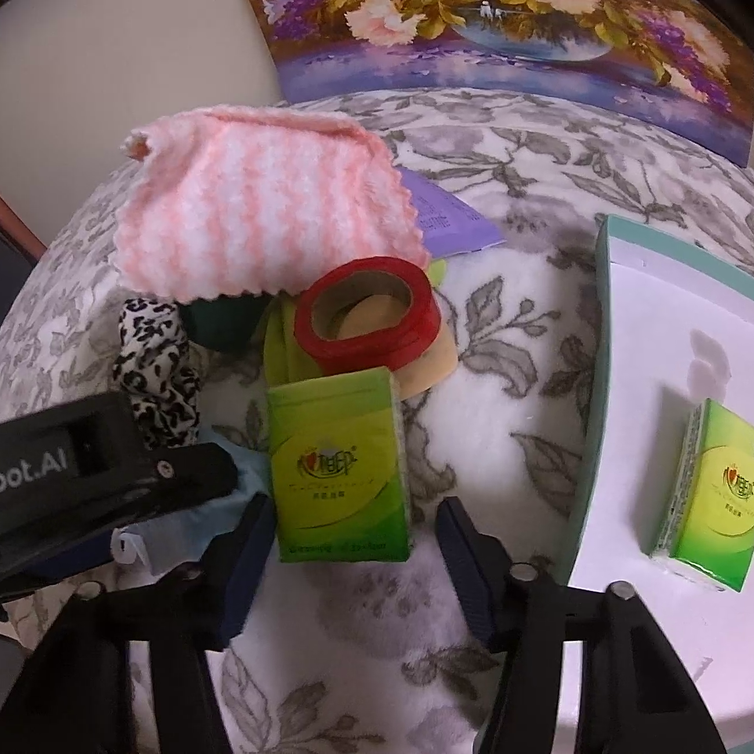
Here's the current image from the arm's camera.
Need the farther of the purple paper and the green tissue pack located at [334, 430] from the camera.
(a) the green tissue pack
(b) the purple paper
b

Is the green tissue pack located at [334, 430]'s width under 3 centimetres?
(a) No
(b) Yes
a

